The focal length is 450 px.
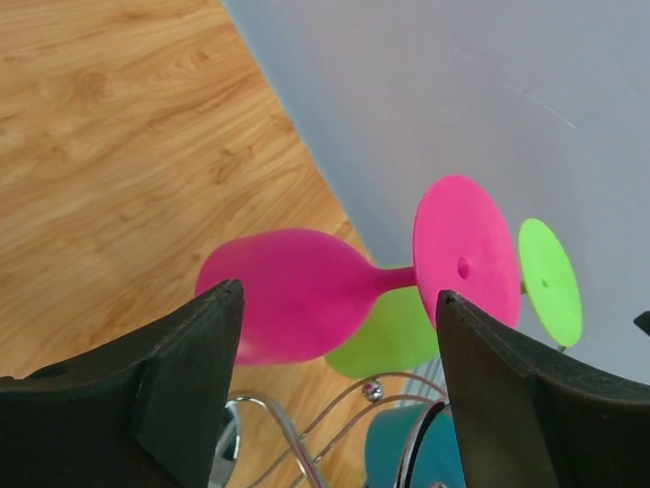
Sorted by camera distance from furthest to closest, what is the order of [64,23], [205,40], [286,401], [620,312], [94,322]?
[620,312]
[205,40]
[286,401]
[64,23]
[94,322]

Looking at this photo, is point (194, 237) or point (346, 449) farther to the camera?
point (346, 449)

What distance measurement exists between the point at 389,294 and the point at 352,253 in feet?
0.256

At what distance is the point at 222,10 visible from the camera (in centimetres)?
59.3

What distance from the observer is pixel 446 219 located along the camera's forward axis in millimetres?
171

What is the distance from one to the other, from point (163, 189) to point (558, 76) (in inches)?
18.43

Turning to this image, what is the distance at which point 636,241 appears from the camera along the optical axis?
57.1 cm

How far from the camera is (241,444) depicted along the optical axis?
462 mm

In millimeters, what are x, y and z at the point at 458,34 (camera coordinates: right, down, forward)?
(165, -258, 538)

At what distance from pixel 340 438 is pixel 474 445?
504 mm

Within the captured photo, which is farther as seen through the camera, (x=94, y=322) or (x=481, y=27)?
(x=481, y=27)

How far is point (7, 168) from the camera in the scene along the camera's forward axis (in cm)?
36.1

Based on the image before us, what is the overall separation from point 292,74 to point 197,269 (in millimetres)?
355

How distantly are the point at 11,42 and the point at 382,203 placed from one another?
50.7 cm

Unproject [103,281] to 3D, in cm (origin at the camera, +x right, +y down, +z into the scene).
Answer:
(-19.6, 3.3, 39.7)

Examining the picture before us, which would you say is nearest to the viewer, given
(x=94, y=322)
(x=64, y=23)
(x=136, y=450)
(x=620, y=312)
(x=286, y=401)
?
(x=136, y=450)

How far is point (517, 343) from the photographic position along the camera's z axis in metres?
0.094

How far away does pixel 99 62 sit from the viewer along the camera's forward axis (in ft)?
1.450

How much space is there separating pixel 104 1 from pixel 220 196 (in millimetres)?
232

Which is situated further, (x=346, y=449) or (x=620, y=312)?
(x=620, y=312)

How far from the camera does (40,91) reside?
0.393 metres

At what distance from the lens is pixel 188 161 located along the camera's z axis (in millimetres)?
496

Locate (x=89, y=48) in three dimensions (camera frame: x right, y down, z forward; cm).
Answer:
(-23.1, -19.2, 43.7)
